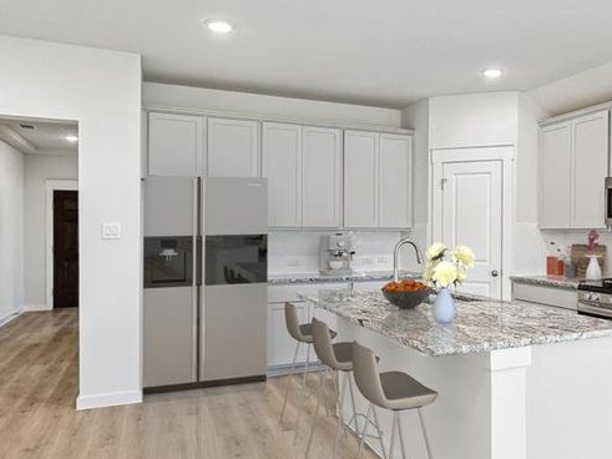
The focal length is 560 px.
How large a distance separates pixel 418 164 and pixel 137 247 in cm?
281

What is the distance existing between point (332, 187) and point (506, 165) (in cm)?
171

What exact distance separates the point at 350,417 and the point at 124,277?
2.03 metres

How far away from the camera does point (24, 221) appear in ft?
30.4

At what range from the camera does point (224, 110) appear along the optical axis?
5.48 m

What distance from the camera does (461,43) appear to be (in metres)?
3.89

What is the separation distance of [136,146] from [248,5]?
1536 millimetres

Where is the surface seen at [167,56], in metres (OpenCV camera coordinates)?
(-1.04, -1.35, 4.61)

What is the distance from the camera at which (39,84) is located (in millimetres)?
4338

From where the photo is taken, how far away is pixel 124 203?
175 inches

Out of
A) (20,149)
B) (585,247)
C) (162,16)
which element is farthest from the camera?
(20,149)

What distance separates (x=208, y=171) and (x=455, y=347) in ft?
11.8

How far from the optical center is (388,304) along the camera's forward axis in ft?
10.7

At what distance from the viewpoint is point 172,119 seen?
5.13m

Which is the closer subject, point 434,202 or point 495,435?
point 495,435

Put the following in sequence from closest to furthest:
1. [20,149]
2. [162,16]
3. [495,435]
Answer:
[495,435] → [162,16] → [20,149]

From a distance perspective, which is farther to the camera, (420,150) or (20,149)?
(20,149)

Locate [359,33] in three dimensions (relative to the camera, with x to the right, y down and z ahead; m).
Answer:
(0.38, -1.35, 3.84)

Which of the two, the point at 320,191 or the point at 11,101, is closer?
the point at 11,101

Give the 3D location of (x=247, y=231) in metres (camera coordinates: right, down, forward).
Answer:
(-0.47, 0.02, 4.89)

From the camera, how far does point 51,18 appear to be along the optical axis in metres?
3.86

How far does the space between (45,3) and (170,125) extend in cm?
161

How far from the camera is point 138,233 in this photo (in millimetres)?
4490
